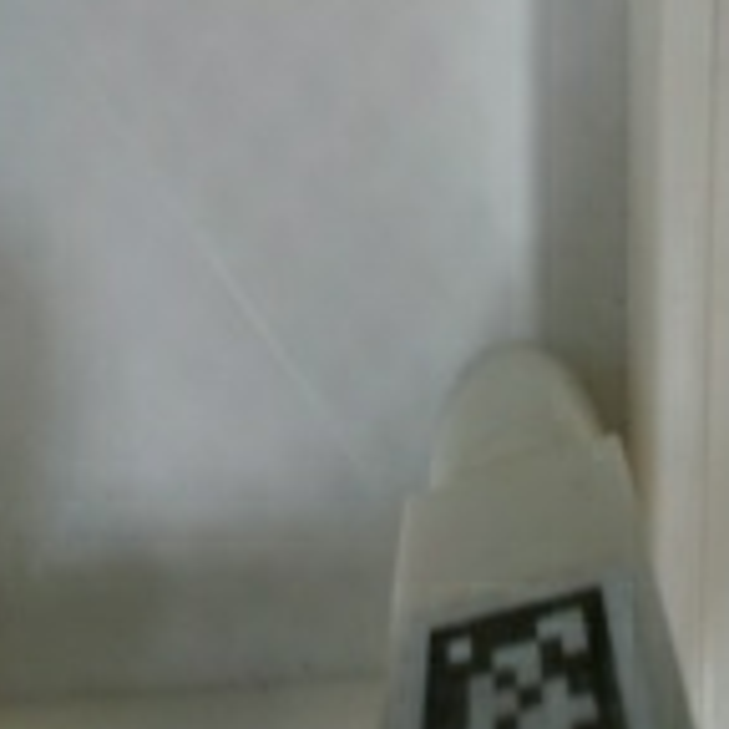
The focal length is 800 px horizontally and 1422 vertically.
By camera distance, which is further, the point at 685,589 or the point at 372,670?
the point at 372,670

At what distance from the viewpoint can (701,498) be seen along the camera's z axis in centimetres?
11.2

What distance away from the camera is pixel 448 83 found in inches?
5.23

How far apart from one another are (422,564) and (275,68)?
64 millimetres

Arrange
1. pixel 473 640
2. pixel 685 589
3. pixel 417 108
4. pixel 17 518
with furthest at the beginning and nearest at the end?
pixel 17 518 > pixel 417 108 > pixel 685 589 > pixel 473 640

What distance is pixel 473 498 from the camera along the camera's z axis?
0.10 m

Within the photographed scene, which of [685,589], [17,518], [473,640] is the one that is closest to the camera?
[473,640]

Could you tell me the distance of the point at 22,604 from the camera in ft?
0.52

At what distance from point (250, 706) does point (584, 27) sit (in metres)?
0.09

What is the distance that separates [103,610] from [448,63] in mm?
86

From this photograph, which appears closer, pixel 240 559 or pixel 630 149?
pixel 630 149

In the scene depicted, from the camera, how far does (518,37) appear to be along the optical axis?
0.428 ft

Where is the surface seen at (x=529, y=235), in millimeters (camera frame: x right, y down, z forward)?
(28, -12, 135)

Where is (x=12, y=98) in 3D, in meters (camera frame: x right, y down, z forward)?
(-0.059, -0.025, 0.142)

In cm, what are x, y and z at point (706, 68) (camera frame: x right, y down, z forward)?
(4.5, -2.2, 10.2)

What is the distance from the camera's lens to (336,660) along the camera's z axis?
152mm

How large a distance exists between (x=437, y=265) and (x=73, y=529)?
0.07 meters

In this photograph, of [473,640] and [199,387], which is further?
[199,387]

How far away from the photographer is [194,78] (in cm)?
13.8

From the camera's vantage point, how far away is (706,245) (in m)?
0.11

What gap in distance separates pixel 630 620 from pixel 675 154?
0.04 metres

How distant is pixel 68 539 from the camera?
0.15 m
